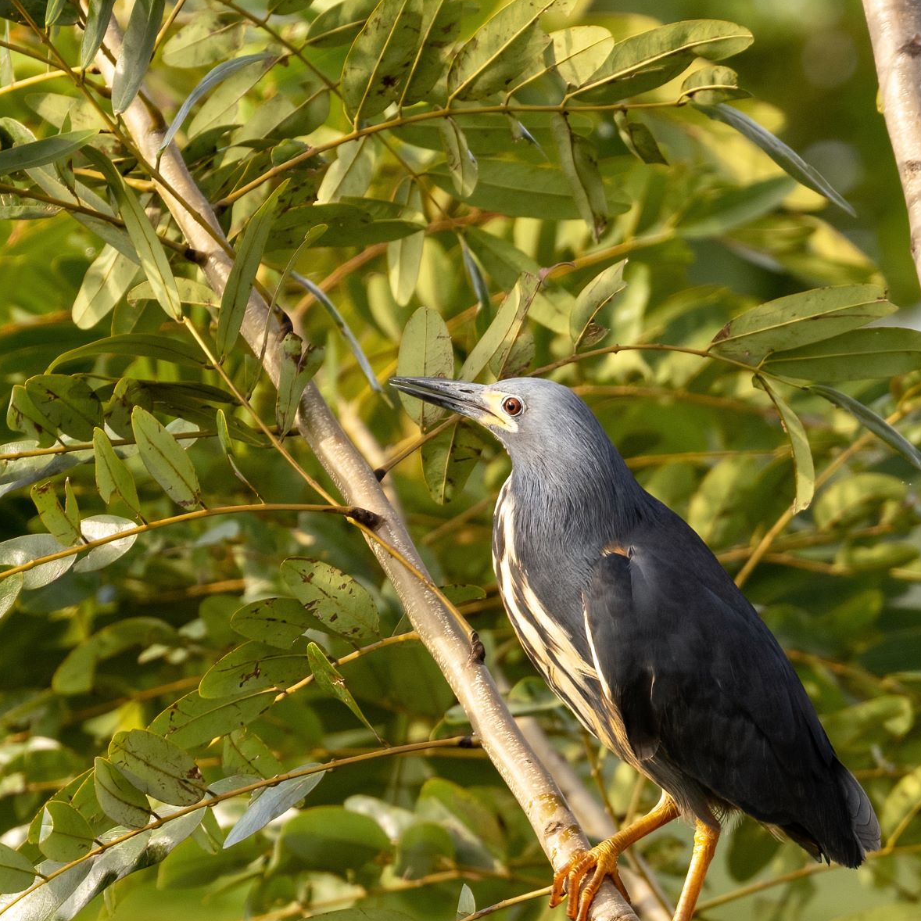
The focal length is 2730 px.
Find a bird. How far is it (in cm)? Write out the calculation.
Location: (648, 657)
Opposite edges: (507, 381), (822, 859)
Size in the image = √((822 - 507)² + (859 - 381)²) = 572 px
Real size ≈ 18.5 cm
Depth = focal length × real size / size in the image = 2730 × 18.5 / 572 = 88.3 cm
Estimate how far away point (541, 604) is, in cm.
87.4
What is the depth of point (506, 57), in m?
0.79
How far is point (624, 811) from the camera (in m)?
0.98
